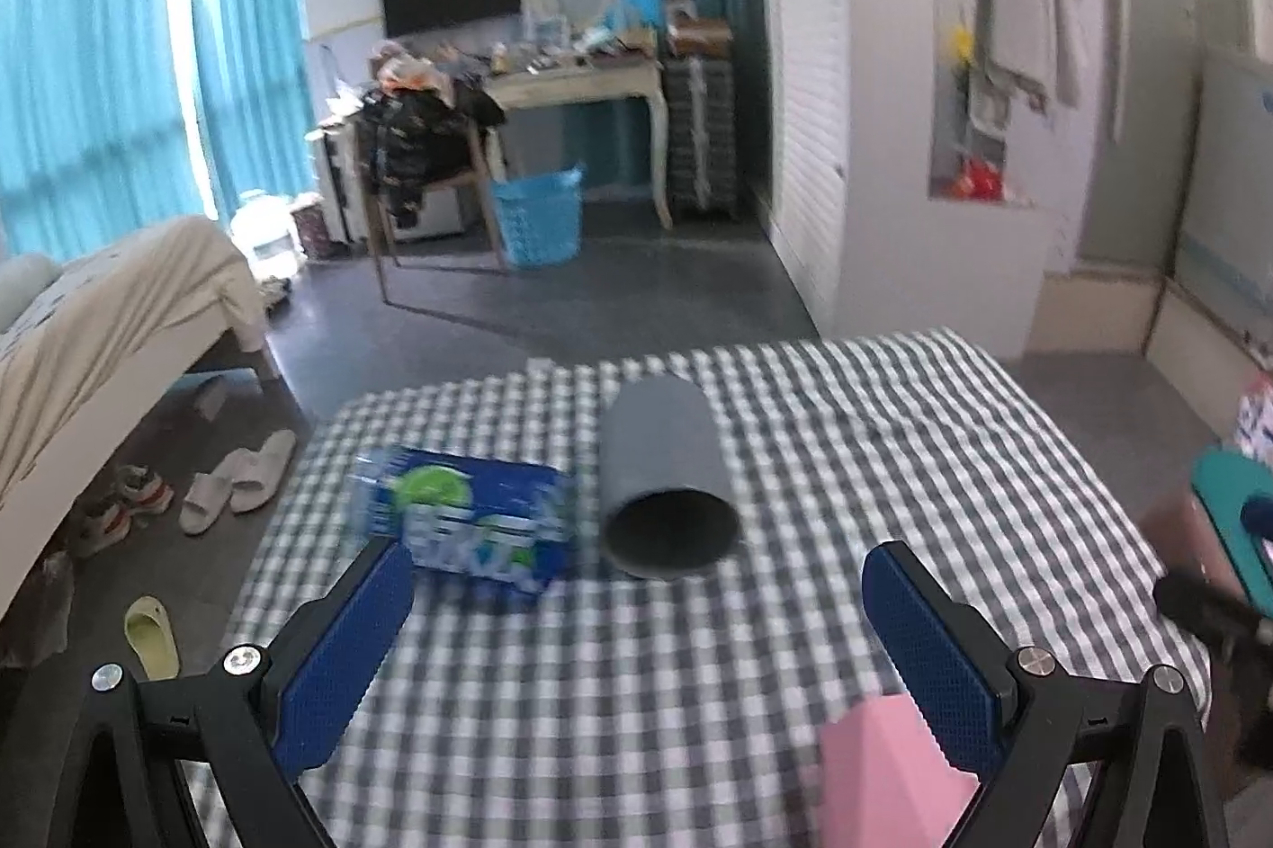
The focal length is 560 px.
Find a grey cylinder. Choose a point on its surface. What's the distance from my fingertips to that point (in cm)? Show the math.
Where the fingertips would meet: at (635, 531), depth ~ 13.1 cm
Grey cylinder: at (668, 516), depth ~ 30.7 cm
Forward = object depth - fingertip depth = 30.7 - 13.1 = 17.6 cm
Right of the fingertips ~ 1.9 cm
Down from the fingertips ~ 3.8 cm
Distance = sqrt(forward**2 + right**2 + down**2) = sqrt(17.6**2 + 1.9**2 + 3.8**2) = 18.1 cm
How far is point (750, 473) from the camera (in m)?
0.34
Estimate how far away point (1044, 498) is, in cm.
28.7
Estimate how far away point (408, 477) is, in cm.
26.1
